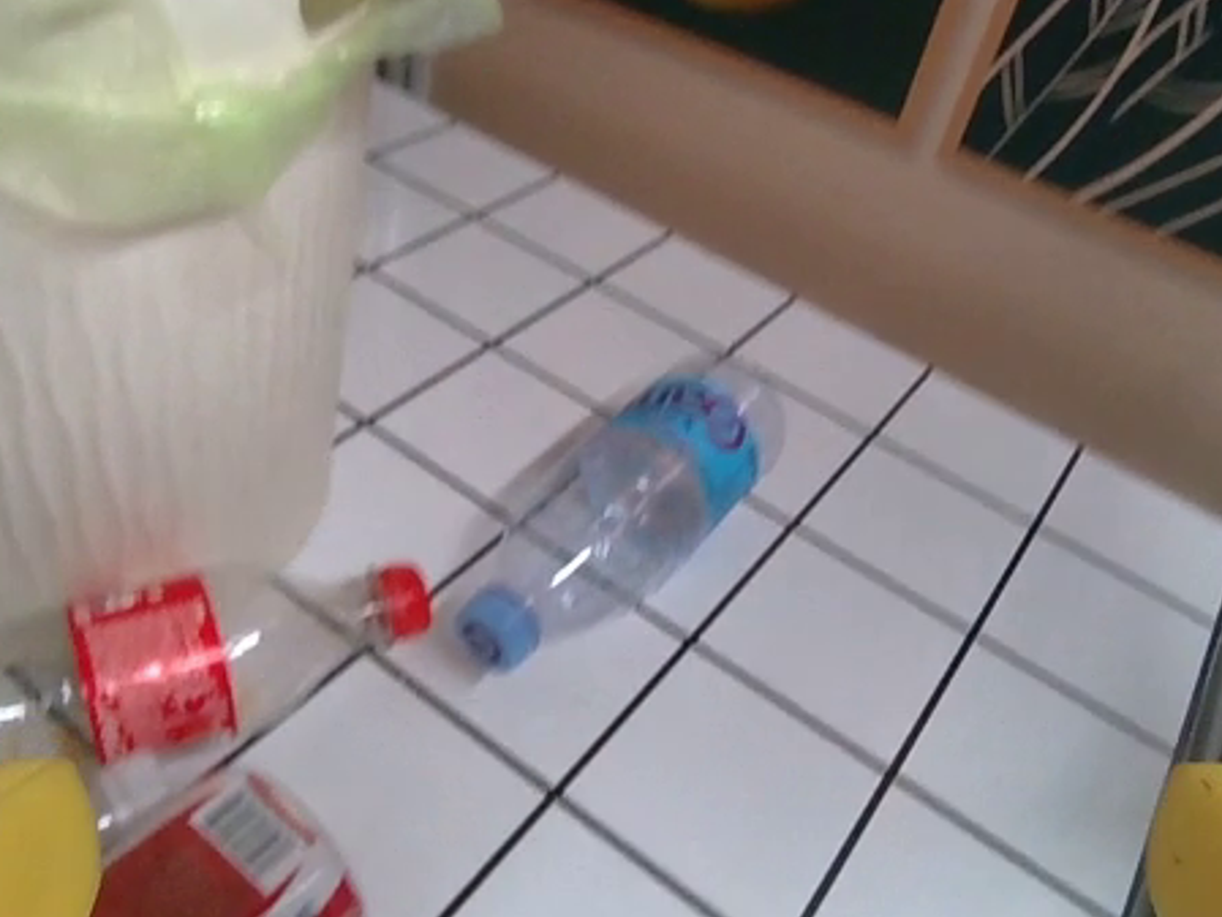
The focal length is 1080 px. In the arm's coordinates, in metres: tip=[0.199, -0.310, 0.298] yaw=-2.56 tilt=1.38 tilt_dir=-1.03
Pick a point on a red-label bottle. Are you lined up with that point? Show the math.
Red-label bottle: at (151, 681)
Spot straight below the gripper: below the image
Gap right in the image ~ -0.114 m
Gap up in the image ~ 0.174 m
Image right, in the arm's axes = (cos(yaw), sin(yaw)) = (cos(-2.56), sin(-2.56)) = (-0.836, -0.549)
Image up, in the arm's axes = (-sin(yaw), cos(yaw)) = (0.549, -0.836)
Move = gap right * image right + gap up * image up = -0.114 * (-0.836, -0.549) + 0.174 * (0.549, -0.836) = (0.191, -0.083) m
Goal = tip + move = (0.199, -0.310) + (0.191, -0.083) = (0.390, -0.393) m
Length of the move = sqrt(0.191**2 + (-0.083)**2) = 0.208 m
Lined up (within 0.02 m)? 0.208 >= 0.02, so no
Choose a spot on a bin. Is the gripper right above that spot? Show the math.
Bin: at (17, 390)
Spot straight below the gripper: below the image
Gap right in the image ~ -0.155 m
Gap up in the image ~ 0.203 m
Image right, in the arm's axes = (cos(yaw), sin(yaw)) = (cos(-2.56), sin(-2.56)) = (-0.836, -0.549)
Image up, in the arm's axes = (-sin(yaw), cos(yaw)) = (0.549, -0.836)
Move = gap right * image right + gap up * image up = -0.155 * (-0.836, -0.549) + 0.203 * (0.549, -0.836) = (0.241, -0.085) m
Goal = tip + move = (0.199, -0.310) + (0.241, -0.085) = (0.440, -0.395) m
Length of the move = sqrt(0.241**2 + (-0.085)**2) = 0.256 m
Lined up (within 0.02 m)? 0.256 >= 0.02, so no
